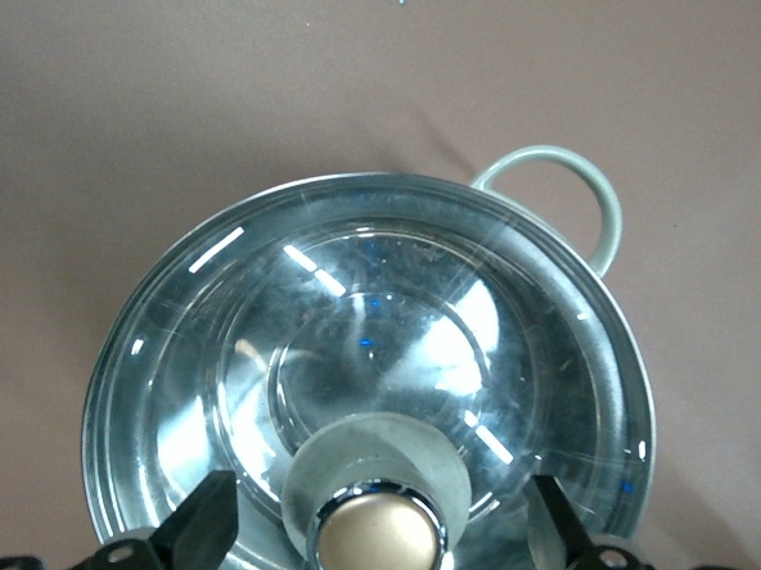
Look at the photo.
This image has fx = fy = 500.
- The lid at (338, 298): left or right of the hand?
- Hmm, left.
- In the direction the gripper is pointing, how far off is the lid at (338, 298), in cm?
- Estimated 13.9 cm.
